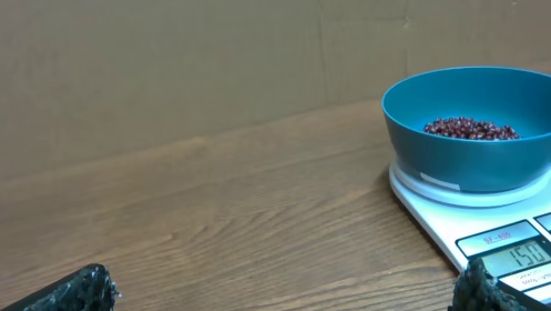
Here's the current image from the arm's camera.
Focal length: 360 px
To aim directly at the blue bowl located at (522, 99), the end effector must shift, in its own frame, down.
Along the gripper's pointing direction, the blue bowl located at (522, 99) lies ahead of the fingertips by 28.4 cm.
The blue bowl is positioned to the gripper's right.
